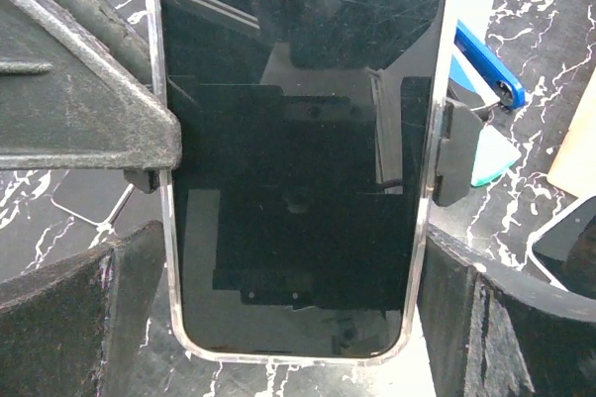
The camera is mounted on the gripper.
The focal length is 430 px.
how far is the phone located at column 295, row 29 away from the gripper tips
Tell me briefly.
Close to 0.071 m.
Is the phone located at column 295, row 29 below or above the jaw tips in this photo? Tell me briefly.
In the photo, the phone located at column 295, row 29 is above the jaw tips.
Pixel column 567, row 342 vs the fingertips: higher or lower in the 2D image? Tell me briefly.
In the 2D image, pixel column 567, row 342 appears lower than the fingertips.
